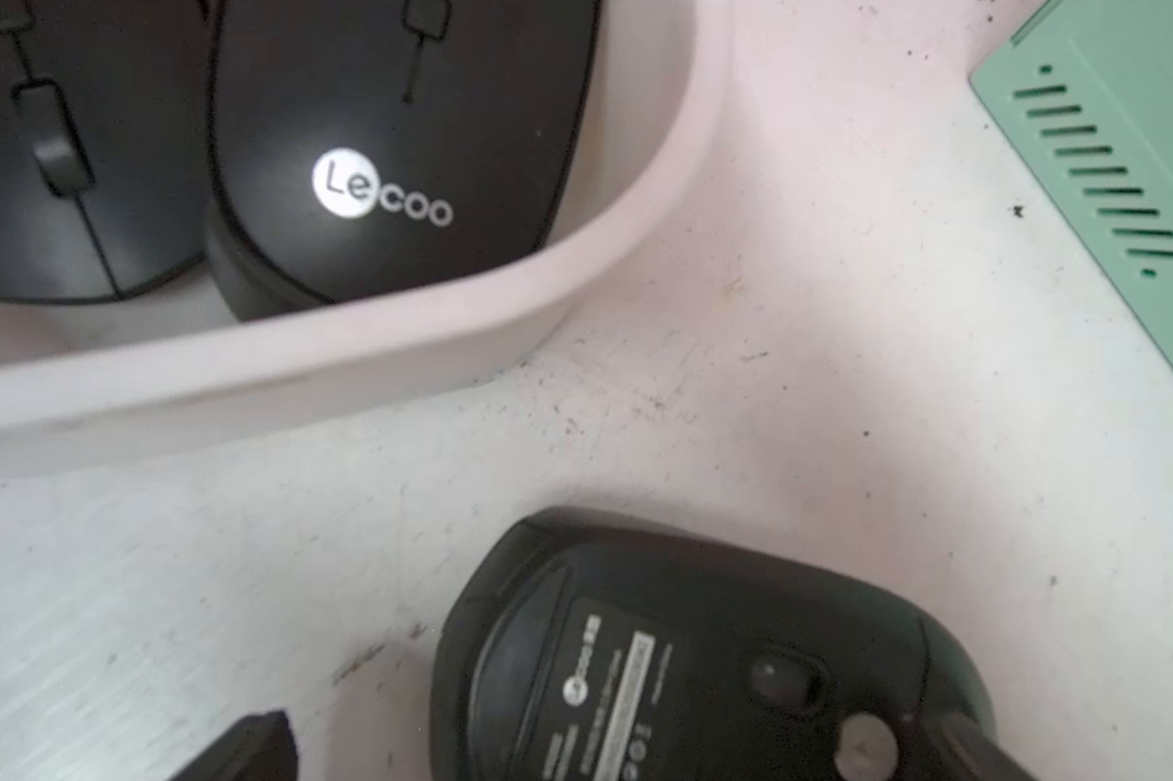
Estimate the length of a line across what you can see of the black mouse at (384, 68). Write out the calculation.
Physical span ≈ 5.8 cm
Edge pixels: (213, 68), (590, 70)
Span in the image = √((590 − 213)² + (70 − 68)²) = 377 px
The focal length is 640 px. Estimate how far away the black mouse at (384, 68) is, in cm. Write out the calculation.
Distance = focal length × physical span / span in the image = 640 × 5.8 / 377 = 9.8 cm
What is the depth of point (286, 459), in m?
0.12
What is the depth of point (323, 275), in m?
0.10
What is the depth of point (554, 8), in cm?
10.8
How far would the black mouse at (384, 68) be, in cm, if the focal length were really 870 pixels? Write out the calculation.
Distance = focal length × physical span / span in the image = 870 × 5.8 / 377 = 13.4 cm
